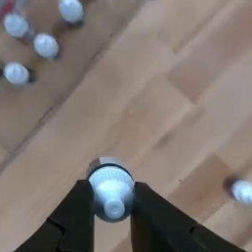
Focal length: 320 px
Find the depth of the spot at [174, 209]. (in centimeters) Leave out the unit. 8.5
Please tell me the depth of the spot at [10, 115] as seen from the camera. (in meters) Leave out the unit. 0.301
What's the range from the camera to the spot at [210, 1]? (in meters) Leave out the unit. 0.304
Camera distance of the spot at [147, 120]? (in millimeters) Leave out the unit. 306
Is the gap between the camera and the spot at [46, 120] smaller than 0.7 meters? Yes.
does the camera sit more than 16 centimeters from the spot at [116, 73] Yes.
